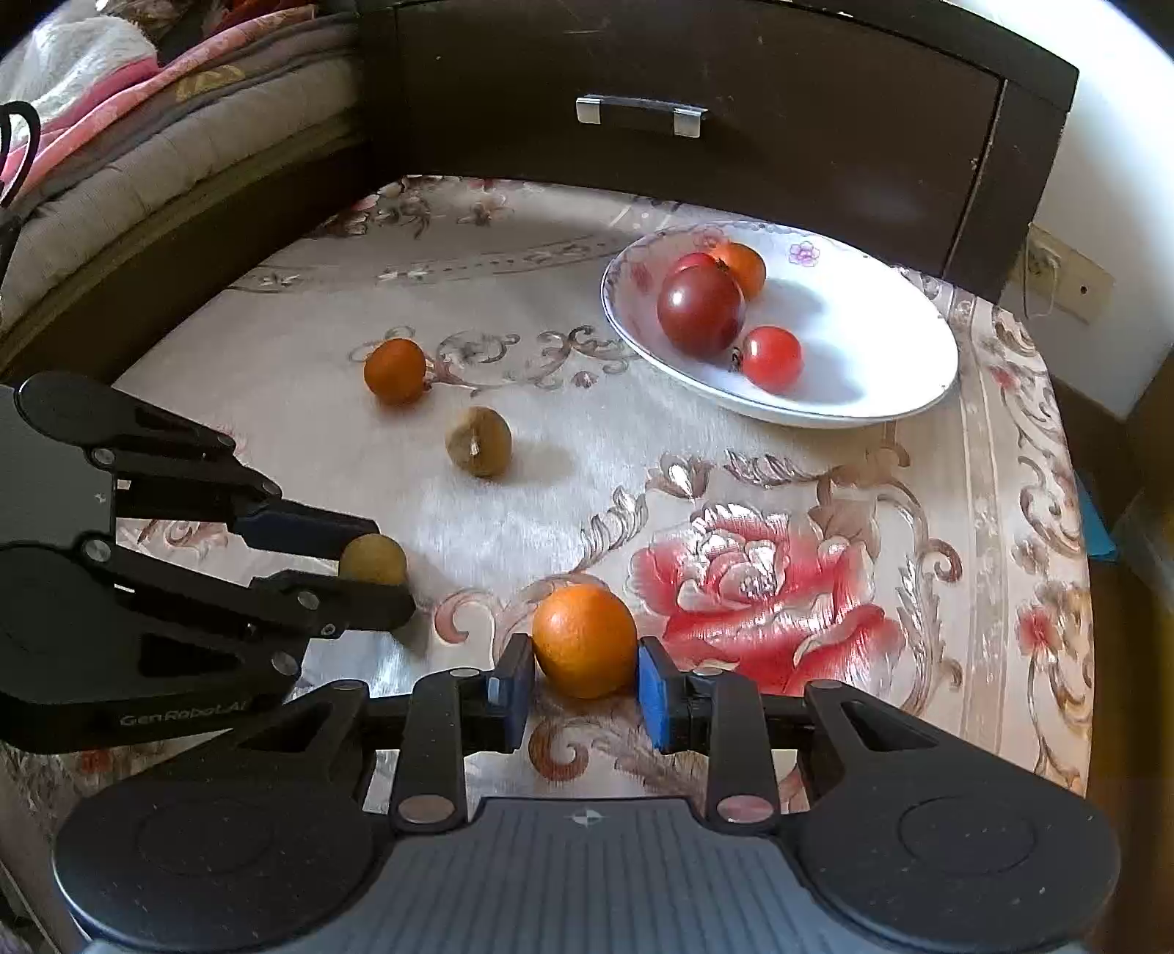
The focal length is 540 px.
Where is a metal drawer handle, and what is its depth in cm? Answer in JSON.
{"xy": [642, 113], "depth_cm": 29.0}
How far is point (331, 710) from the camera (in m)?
0.077
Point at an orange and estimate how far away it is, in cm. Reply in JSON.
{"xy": [585, 639], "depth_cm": 13.5}
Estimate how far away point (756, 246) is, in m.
0.296
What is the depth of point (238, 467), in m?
0.155
